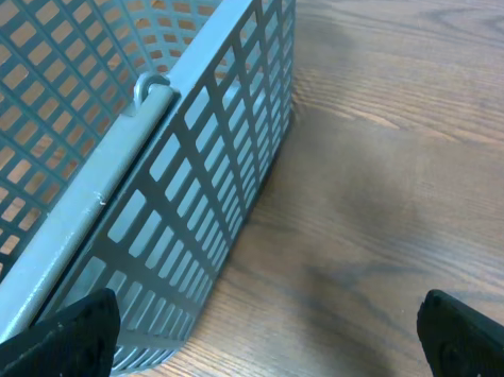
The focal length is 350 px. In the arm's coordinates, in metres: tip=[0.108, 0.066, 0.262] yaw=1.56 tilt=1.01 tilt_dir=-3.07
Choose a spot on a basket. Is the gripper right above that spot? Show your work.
Basket: at (108, 97)
Going straight down, the gripper lands at: (297, 370)
Offset right in the picture ≈ -0.231 m
Offset up in the picture ≈ 0.311 m
Picture right, in the arm's axes = (cos(yaw), sin(yaw)) = (cos(1.56), sin(1.56)) = (0.011, 1.000)
Picture up, in the arm's axes = (-sin(yaw), cos(yaw)) = (-1.000, 0.011)
Move = offset right × picture right + offset up × picture up = -0.231 × (0.011, 1.000) + 0.311 × (-1.000, 0.011) = (-0.314, -0.228) m
Target = tip + move = (0.108, 0.066) + (-0.314, -0.228) = (-0.206, -0.162) m
Length of the move = √((-0.314)² + (-0.228)²) = 0.388 m
Lined up (within 0.02 m)? 0.388 ≥ 0.02, so no
